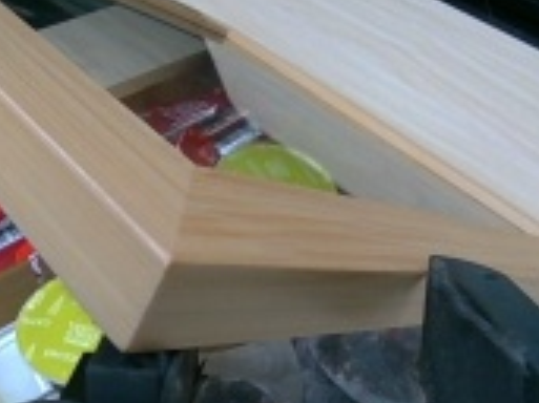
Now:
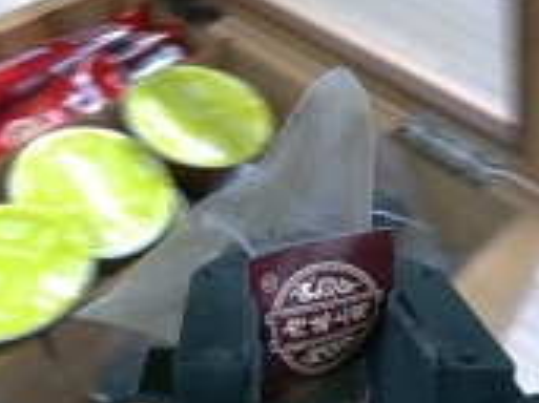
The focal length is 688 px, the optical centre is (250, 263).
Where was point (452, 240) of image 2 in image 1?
hidden
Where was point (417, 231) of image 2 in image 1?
hidden
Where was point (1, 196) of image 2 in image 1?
hidden
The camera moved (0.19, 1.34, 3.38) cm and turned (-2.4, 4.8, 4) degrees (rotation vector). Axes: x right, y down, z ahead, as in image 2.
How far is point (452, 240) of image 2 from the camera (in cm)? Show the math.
Match in image 1: hidden, so can't triangulate
Estimated depth: about 24.7 cm
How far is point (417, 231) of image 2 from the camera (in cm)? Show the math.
Match in image 1: hidden, so can't triangulate
Estimated depth: about 22.9 cm
